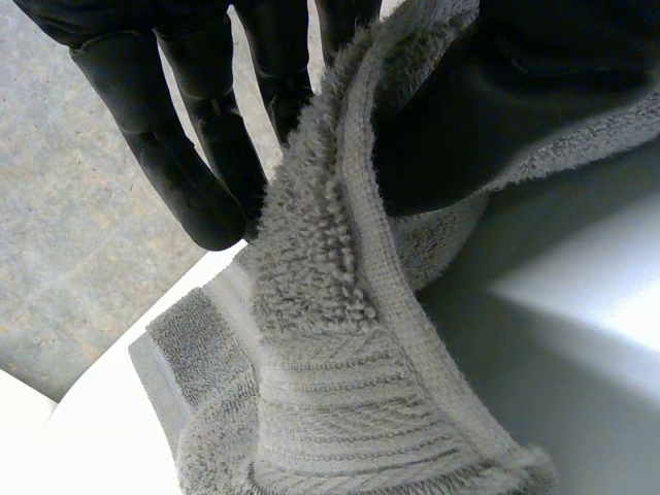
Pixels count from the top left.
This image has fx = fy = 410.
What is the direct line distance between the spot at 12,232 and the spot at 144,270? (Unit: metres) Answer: 0.179 metres
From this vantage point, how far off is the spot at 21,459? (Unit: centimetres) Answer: 48.0 centimetres
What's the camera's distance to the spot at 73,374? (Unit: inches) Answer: 24.5 inches
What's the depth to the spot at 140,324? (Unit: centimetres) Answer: 62.5 centimetres
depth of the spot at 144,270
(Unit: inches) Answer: 25.0 inches
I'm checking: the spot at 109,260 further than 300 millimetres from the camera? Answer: yes
